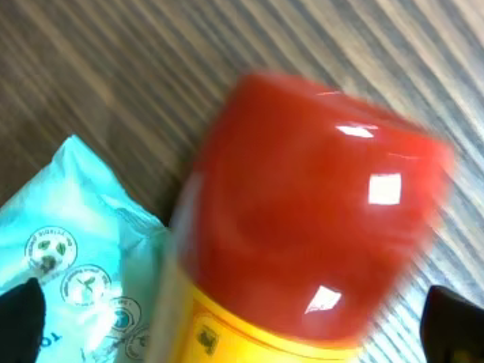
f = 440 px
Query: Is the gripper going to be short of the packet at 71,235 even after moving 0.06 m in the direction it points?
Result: No
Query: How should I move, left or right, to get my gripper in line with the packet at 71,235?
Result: Left
